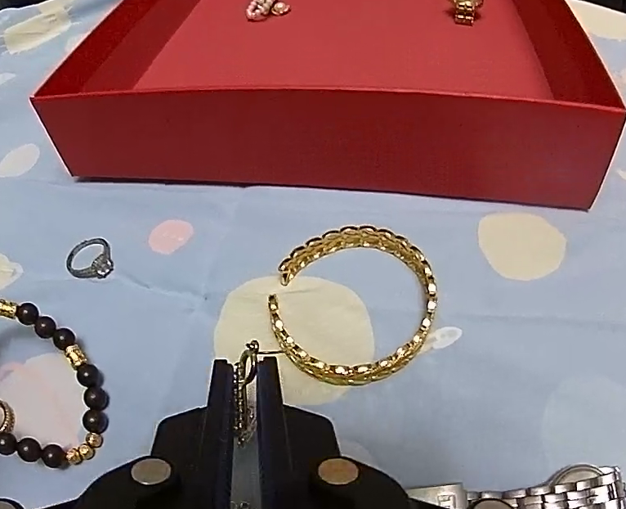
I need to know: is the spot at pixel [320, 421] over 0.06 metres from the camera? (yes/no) Yes.
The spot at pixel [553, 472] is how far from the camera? Maybe 12.6 centimetres.
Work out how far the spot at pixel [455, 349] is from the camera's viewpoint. It's about 15.5 centimetres away.
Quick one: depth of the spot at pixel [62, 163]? 23.7 centimetres from the camera.
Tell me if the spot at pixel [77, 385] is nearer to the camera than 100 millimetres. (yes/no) No.
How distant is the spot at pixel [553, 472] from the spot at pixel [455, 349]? Just about 5.1 centimetres.
